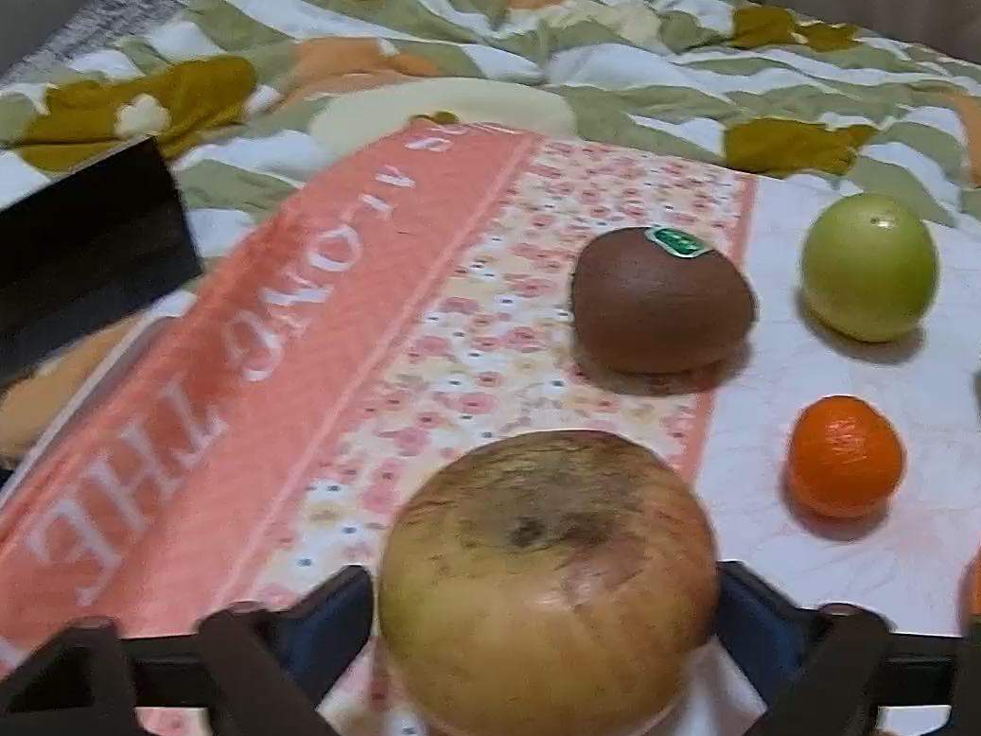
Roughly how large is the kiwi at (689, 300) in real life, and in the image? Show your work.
Real span ≈ 6.1 cm
Opposite edges: (570, 300), (754, 300)
Apparent span = 754 - 570 = 184 px
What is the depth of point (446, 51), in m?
0.819
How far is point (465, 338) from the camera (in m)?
0.249
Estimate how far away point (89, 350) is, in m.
0.548
